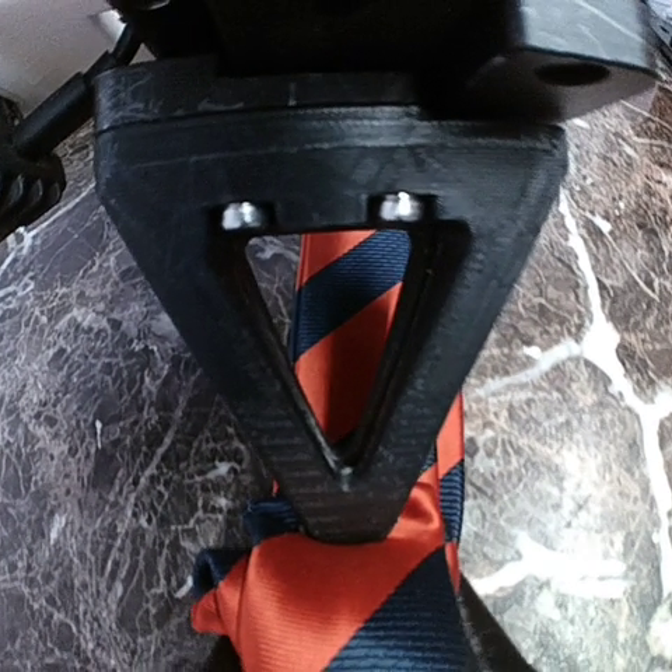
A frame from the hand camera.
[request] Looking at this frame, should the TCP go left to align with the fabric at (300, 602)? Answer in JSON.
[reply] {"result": true}
